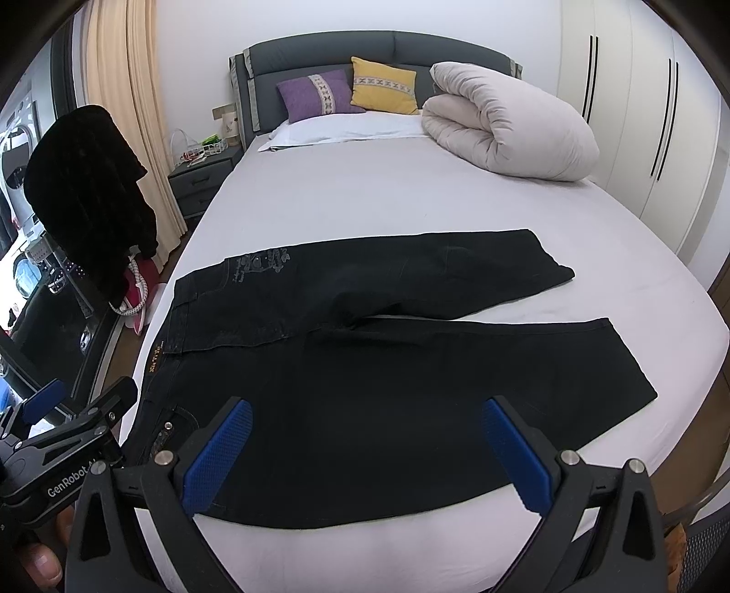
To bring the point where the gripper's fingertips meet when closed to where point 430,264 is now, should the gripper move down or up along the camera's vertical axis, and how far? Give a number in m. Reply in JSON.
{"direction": "up", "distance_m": 0.126}

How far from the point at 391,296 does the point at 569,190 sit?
1118 millimetres

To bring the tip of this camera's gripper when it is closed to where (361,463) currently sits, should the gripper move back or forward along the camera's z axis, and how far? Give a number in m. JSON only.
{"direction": "forward", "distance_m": 0.121}

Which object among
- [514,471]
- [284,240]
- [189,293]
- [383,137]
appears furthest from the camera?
[383,137]

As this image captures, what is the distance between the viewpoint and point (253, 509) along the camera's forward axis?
0.213 m

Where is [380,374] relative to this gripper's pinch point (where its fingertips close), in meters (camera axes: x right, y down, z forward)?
(0.019, 0.030, 0.189)

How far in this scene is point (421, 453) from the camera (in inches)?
10.10

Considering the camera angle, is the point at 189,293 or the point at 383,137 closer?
the point at 189,293

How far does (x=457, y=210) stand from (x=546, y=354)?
0.467 m

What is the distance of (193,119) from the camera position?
61.67 inches

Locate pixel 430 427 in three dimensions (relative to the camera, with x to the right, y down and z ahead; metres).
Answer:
(0.070, 0.117, 0.275)

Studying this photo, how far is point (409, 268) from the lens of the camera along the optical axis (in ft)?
1.498

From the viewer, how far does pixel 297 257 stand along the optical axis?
19.14 inches

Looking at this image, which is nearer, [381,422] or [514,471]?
[514,471]

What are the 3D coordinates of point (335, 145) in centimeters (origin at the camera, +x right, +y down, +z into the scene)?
(-13.8, -83.8, 118.8)

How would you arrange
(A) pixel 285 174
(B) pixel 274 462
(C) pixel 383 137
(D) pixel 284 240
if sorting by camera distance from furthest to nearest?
(C) pixel 383 137 → (A) pixel 285 174 → (D) pixel 284 240 → (B) pixel 274 462

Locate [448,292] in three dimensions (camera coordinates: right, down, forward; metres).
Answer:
(0.130, -0.037, 0.415)

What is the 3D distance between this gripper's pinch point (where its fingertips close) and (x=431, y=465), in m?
0.177

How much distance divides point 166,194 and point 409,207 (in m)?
1.807

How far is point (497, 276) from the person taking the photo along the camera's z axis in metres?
0.447

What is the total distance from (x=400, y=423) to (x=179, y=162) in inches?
98.14

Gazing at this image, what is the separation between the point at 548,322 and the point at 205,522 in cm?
54.2

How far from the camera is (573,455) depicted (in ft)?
0.201

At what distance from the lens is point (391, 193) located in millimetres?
734

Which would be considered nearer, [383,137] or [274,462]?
[274,462]

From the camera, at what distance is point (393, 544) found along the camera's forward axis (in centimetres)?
19.9

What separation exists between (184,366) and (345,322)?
23.3 centimetres
